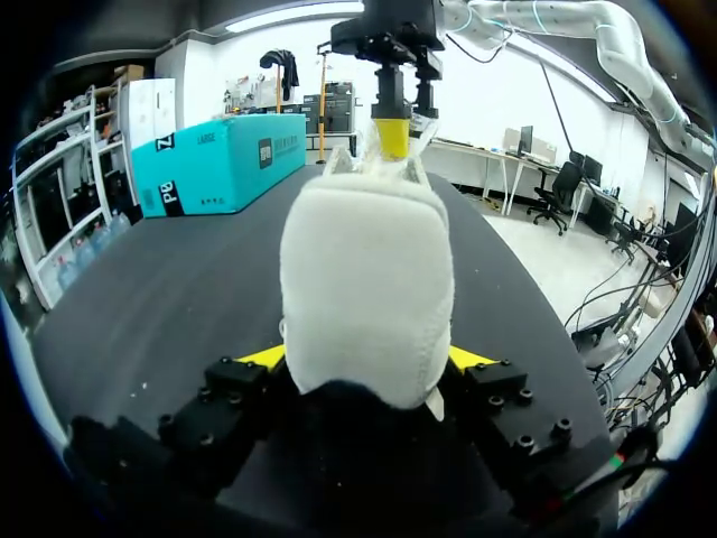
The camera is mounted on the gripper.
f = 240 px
Prompt: If I'm looking through this camera, how far away is the point at <197, 93> (mm)? A rough figure will do. Tell me briefly.
Response: Somewhere near 2048 mm.

Prompt: Range to the point at <422, 371> (mm)? A rough figure will do. Tell me briefly.
Response: Depth: 64 mm.

Prompt: What is the range offset of the point at <214, 228> behind the point at <422, 322> (mm)? A rough figure will do. Tell me briefly.
Response: Approximately 235 mm.

Prompt: Relative to the camera, is the point at <170, 256> nearer than the point at <244, 319>? Return a boolean.
Response: False

Prompt: Guess how far the point at <457, 280> is from the lens. (in mm) A rough figure will do. Answer in a sentence.
Response: The camera is 219 mm from the point at <457, 280>.

